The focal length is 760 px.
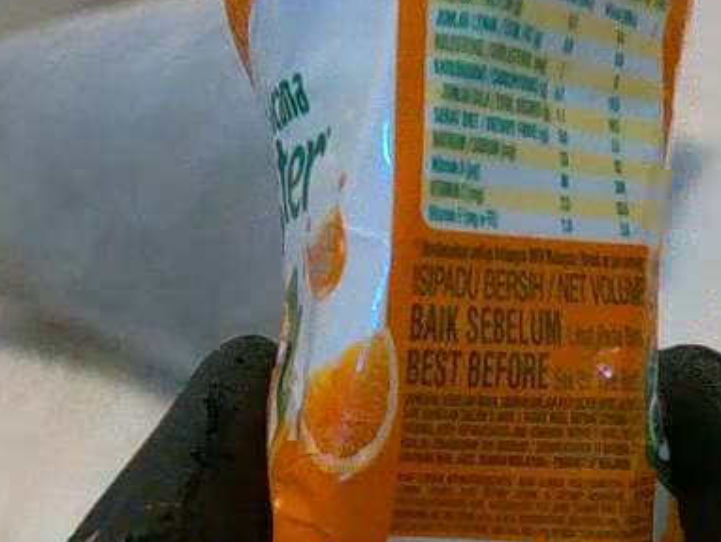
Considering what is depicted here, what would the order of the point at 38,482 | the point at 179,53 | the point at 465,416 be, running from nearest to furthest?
the point at 465,416, the point at 179,53, the point at 38,482

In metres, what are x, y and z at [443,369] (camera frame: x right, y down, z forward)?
(0.007, 0.009, 0.067)

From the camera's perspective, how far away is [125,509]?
2.59 inches

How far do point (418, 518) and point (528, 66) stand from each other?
0.042 metres

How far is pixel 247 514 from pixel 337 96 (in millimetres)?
41

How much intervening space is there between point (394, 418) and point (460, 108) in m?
0.028

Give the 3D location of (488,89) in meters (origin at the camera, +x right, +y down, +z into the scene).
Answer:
(0.012, -0.016, 0.070)

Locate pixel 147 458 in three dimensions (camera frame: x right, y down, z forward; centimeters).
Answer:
(-2.0, 1.8, 7.3)

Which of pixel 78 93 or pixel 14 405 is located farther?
pixel 14 405

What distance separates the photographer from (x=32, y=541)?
378mm

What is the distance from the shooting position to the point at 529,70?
0.071m

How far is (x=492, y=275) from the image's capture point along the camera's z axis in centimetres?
6.7

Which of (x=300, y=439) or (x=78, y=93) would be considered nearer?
(x=300, y=439)

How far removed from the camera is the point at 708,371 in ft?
0.278

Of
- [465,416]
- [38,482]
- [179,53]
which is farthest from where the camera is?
[38,482]

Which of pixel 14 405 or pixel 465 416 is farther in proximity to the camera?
pixel 14 405

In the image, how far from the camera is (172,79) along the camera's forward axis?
30.4 cm

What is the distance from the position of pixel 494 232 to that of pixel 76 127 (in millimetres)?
309

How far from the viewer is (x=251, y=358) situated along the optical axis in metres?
0.088

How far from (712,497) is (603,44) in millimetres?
46

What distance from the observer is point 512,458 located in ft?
0.217

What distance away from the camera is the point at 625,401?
0.068 metres

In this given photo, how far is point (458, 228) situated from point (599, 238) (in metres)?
0.014
